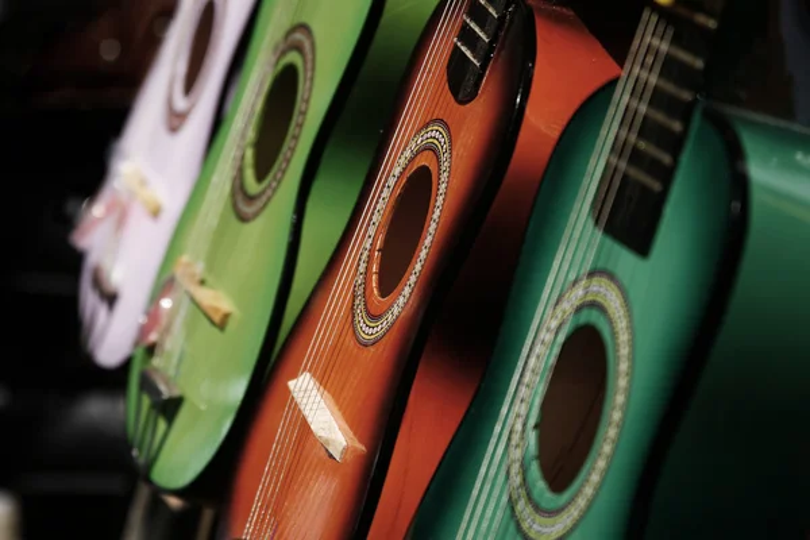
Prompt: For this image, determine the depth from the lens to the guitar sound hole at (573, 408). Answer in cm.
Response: Roughly 47.4 cm from the viewpoint.

